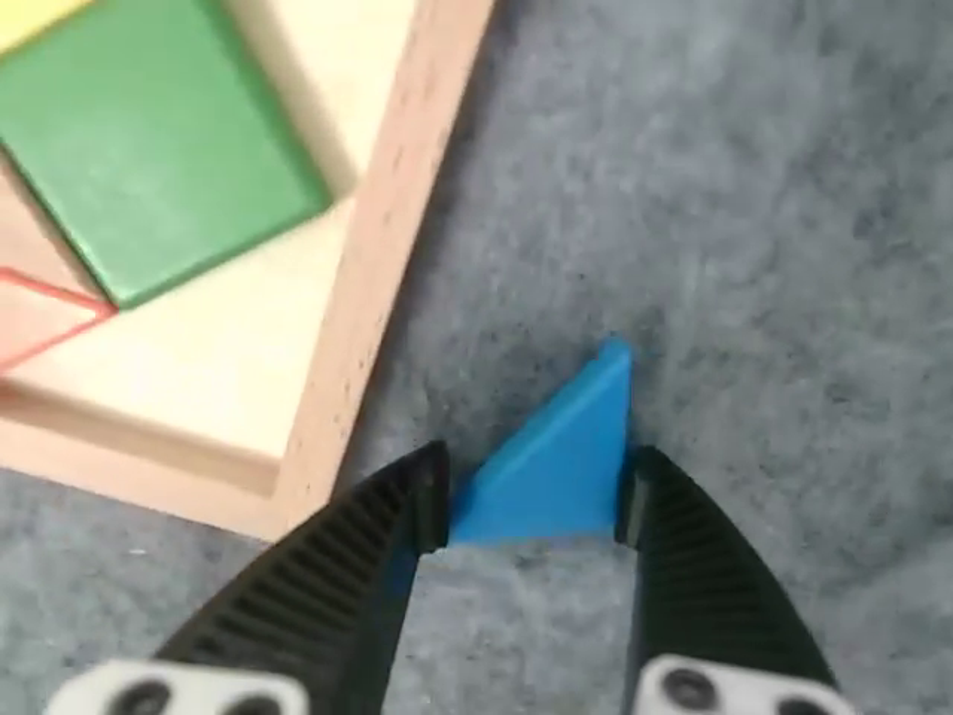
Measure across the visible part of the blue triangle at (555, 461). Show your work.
Actual size ≈ 2.3 cm
Endpoints: (521, 427), (614, 521)
Apparent size = √((614 - 521)² + (521 - 427)²) = 132 px
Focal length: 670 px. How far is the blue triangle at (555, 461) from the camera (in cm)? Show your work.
Depth = focal length × actual size / apparent size = 670 × 2.3 / 132 = 11.7 cm
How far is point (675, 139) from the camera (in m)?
0.10
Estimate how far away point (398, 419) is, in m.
0.12
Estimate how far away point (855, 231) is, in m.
0.11
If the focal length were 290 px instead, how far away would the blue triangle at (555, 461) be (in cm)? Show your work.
Depth = focal length × actual size / apparent size = 290 × 2.3 / 132 = 5.1 cm
